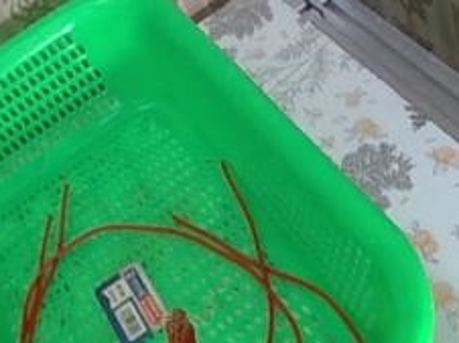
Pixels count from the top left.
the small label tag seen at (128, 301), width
34 millimetres
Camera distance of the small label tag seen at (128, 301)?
509 millimetres
